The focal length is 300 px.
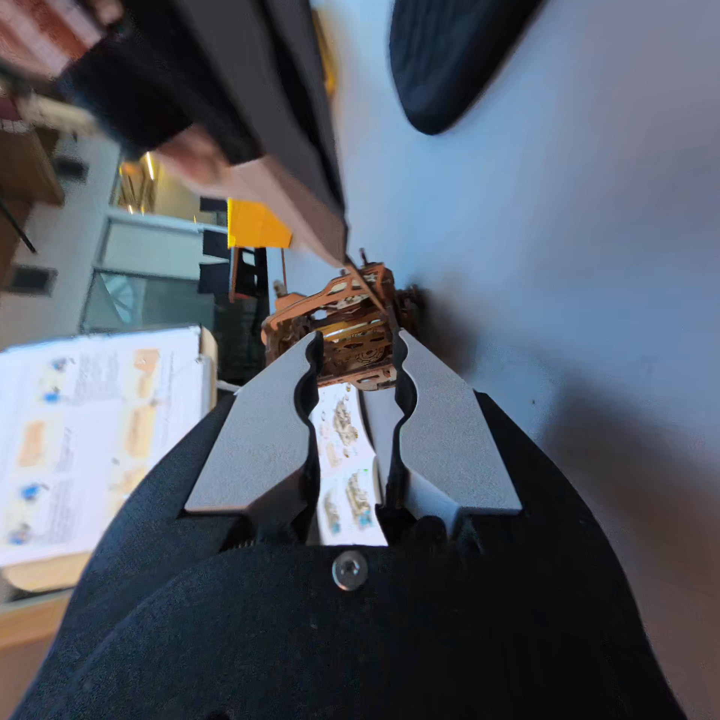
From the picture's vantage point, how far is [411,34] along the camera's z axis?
177mm

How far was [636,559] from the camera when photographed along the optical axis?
96 millimetres

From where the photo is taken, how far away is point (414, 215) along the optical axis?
20.5 centimetres

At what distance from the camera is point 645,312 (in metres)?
0.095

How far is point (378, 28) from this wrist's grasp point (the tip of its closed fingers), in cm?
28.0

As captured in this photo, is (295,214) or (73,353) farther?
(73,353)

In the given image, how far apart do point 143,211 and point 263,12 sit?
6.098 m

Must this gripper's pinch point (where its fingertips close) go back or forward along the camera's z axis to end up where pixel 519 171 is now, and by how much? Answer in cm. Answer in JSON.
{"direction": "back", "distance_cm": 1.9}

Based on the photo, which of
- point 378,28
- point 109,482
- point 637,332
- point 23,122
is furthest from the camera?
point 23,122

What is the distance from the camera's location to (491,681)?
0.039 metres

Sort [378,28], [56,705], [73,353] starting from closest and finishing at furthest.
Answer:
[56,705], [378,28], [73,353]

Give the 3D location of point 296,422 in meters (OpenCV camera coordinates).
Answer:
(-0.018, 0.017, 0.084)

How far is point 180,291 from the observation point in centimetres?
455.6

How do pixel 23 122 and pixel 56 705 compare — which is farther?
pixel 23 122

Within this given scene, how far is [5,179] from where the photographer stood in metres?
3.666

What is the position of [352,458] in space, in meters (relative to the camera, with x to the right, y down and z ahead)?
(-0.007, 0.091, 0.278)

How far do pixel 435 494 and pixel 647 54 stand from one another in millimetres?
148

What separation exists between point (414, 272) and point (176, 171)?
0.462ft

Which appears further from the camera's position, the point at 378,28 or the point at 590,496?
the point at 378,28

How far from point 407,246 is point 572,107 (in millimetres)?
109

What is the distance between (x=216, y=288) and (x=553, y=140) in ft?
10.634

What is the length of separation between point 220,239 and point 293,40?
2980 millimetres

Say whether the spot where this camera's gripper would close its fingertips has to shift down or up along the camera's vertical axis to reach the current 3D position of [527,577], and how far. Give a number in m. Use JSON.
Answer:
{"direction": "down", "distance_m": 0.052}

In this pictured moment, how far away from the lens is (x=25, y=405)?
0.420m

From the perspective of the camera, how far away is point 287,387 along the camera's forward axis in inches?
3.81

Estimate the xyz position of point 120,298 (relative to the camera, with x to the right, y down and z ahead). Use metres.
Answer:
(-3.333, -0.855, 4.211)

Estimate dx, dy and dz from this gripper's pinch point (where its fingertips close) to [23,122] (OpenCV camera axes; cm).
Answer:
(-354.2, -248.5, 303.0)
